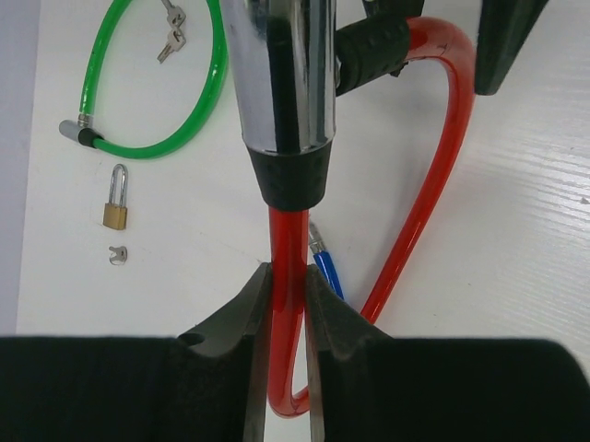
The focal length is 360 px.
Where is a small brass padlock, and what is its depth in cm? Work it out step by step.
Position in the image: (115, 212)
Endpoints: (115, 167), (115, 228)
Span in the image = 228 - 167 = 61 px
True span ~ 7.1 cm
Depth = focal length * true span / span in the image = 360 * 7.1 / 61 = 41.9 cm
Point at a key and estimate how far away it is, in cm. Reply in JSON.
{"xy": [177, 39], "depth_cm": 34.3}
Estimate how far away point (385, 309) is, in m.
0.261
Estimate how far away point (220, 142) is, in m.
0.327
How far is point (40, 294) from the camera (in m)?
0.527
